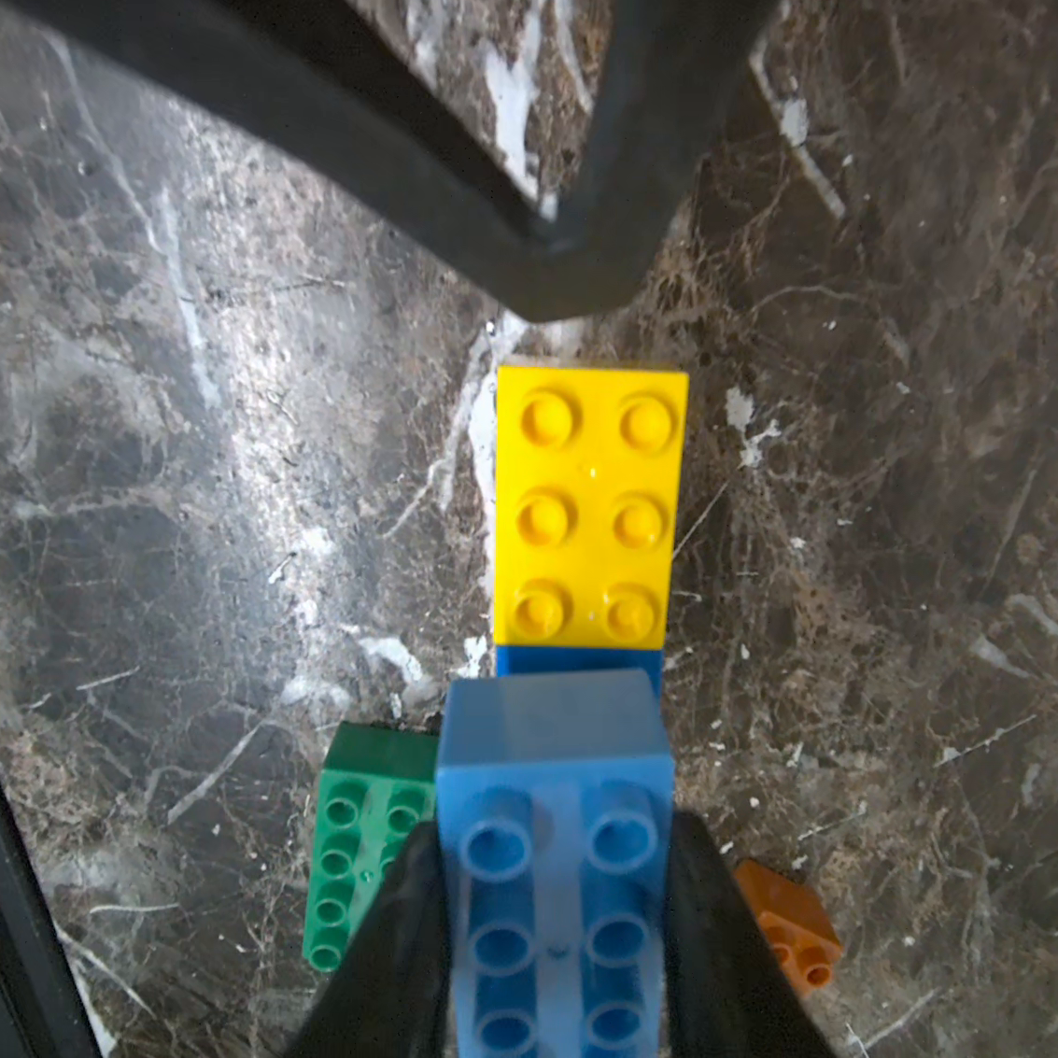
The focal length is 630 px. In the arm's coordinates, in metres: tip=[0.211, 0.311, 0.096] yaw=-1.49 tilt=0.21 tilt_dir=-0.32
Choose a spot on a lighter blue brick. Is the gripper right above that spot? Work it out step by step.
Lighter blue brick: pixel (555, 760)
Where the gripper would land: (558, 855)
Offset right in the picture ≈ -0.001 m
Offset up in the picture ≈ 0.021 m
Picture right, in the arm's axes = (cos(yaw), sin(yaw)) = (cos(-1.49), sin(-1.49)) = (0.081, -0.997)
Picture up, in the arm's axes = (-sin(yaw), cos(yaw)) = (0.997, 0.081)
Move = offset right × picture right + offset up × picture up = -0.001 × (0.081, -0.997) + 0.021 × (0.997, 0.081) = (0.021, 0.003) m
Target = tip + move = (0.211, 0.311) + (0.021, 0.003) = (0.232, 0.314) m
Length of the move = √(0.021² + 0.003²) = 0.021 m
Lined up (within 0.02 m)? 0.021 ≥ 0.02, so no
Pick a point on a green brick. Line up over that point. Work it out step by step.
Green brick: pixel (354, 850)
Where the gripper would land: (558, 855)
Offset right in the picture ≈ -0.050 m
Offset up in the picture ≈ -0.059 m
Picture right, in the arm's axes = (cos(yaw), sin(yaw)) = (cos(-1.49), sin(-1.49)) = (0.081, -0.997)
Picture up, in the arm's axes = (-sin(yaw), cos(yaw)) = (0.997, 0.081)
Move = offset right × picture right + offset up × picture up = -0.050 × (0.081, -0.997) + (-0.059) × (0.997, 0.081) = (-0.063, 0.045) m
Target = tip + move = (0.211, 0.311) + (-0.063, 0.045) = (0.148, 0.356) m
Length of the move = √((-0.063)² + 0.045²) = 0.077 m
Lined up before moving (within 0.02 m)? 0.077 ≥ 0.02, so no
